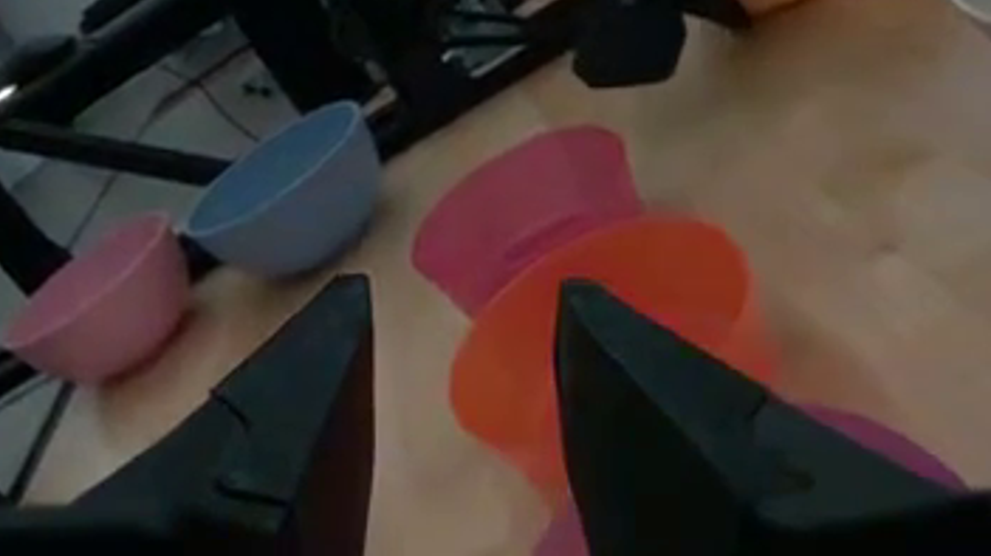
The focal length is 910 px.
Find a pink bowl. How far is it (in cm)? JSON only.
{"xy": [549, 190], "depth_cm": 48.8}
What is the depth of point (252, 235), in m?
0.602
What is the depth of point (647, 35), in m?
0.505
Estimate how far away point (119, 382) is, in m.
0.683
